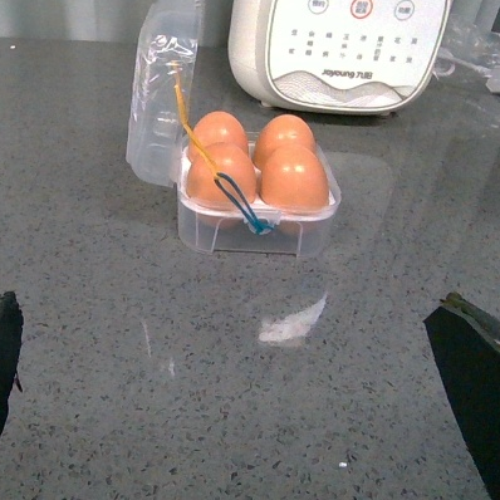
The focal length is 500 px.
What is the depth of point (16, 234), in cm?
31.9
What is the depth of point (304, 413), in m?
0.219
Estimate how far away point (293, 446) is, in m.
0.206
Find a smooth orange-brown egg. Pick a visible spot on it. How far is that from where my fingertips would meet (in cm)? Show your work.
Where the fingertips would meet: at (224, 312), depth ≈ 10.2 cm
Smooth orange-brown egg: at (285, 128), depth ≈ 33.4 cm
Ahead = object depth − fingertip depth = 33.4 − 10.2 = 23.2 cm
Right of the fingertips ≈ 6.1 cm
Down from the fingertips ≈ -7.3 cm
Straight-line distance = √(ahead² + right² + down²) = √(23.2² + 6.1² + (-7.3)²) = 25.1 cm
